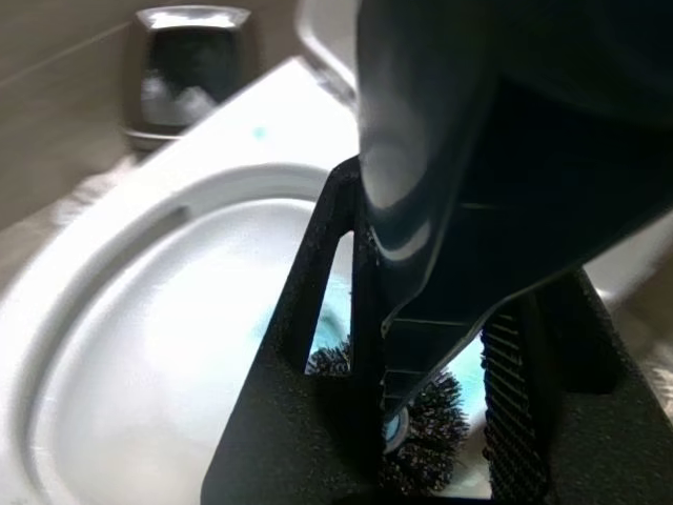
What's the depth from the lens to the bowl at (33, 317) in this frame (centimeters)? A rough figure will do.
59 centimeters.

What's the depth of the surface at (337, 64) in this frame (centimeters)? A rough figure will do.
67 centimeters.

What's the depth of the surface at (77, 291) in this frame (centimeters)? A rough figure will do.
62 centimeters.

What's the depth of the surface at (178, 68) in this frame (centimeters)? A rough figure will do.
98 centimeters.

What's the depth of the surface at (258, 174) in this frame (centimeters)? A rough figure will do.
68 centimeters.

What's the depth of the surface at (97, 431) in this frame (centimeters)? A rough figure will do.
65 centimeters.

